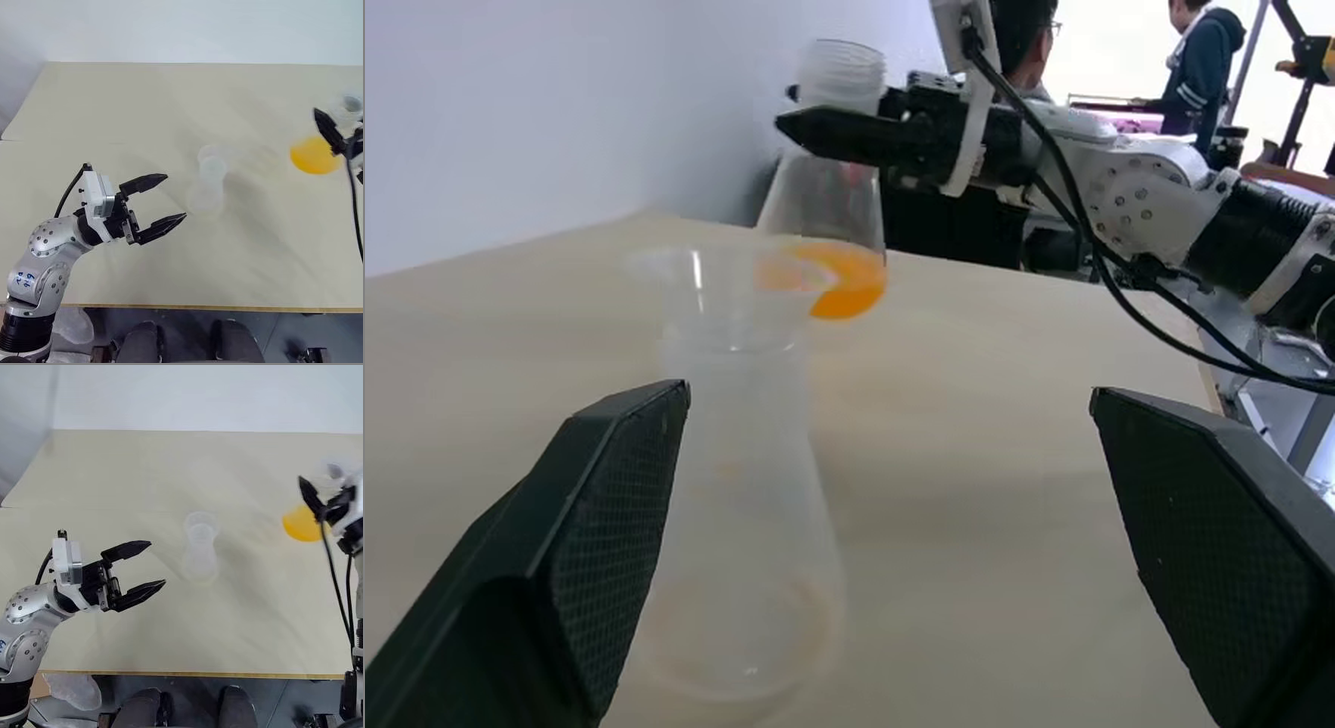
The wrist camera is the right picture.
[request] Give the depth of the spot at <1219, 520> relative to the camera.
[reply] Approximately 68 mm.
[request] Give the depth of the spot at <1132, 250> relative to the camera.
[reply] Approximately 311 mm.
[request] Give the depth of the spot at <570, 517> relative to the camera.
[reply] Approximately 61 mm.
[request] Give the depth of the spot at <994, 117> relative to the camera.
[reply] Approximately 301 mm.
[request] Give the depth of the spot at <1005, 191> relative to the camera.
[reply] Approximately 328 mm.
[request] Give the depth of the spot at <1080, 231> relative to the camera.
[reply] Approximately 315 mm.
